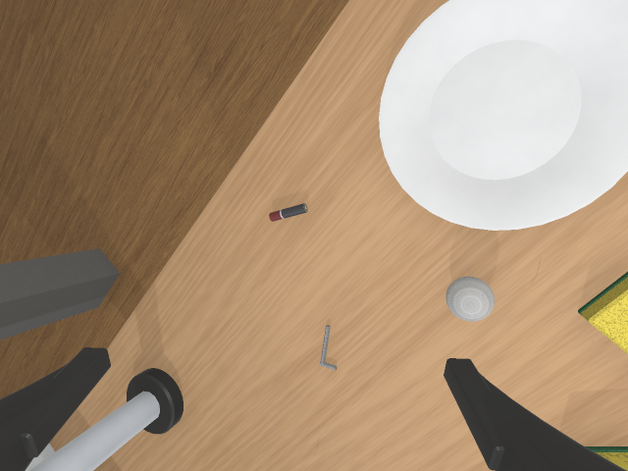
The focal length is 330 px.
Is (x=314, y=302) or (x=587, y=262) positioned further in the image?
(x=314, y=302)

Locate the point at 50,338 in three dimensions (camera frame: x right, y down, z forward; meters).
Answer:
(-1.641, 0.639, 2.058)

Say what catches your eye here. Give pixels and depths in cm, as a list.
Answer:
- battery [288,212]: 36.2 cm
- plate [509,110]: 28.3 cm
- ball [470,298]: 27.9 cm
- hex key [325,350]: 37.3 cm

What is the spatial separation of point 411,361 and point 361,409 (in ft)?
0.278

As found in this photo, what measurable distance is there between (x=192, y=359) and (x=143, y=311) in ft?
0.335

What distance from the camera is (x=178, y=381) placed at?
467 millimetres

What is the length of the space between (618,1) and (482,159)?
136mm

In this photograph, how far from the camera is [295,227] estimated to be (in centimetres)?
37.3

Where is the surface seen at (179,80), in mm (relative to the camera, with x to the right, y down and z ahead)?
(-607, -695, 1487)

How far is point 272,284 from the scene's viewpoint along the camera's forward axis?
39.3 centimetres

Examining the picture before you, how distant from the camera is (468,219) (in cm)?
29.3

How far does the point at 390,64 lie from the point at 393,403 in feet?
1.142

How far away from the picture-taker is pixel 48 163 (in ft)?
6.141

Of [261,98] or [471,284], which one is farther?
[261,98]

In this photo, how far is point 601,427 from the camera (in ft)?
0.951

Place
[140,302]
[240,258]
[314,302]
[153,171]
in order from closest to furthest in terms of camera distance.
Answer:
[314,302] < [240,258] < [140,302] < [153,171]

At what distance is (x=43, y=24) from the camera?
175.5cm

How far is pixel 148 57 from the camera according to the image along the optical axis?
1532mm
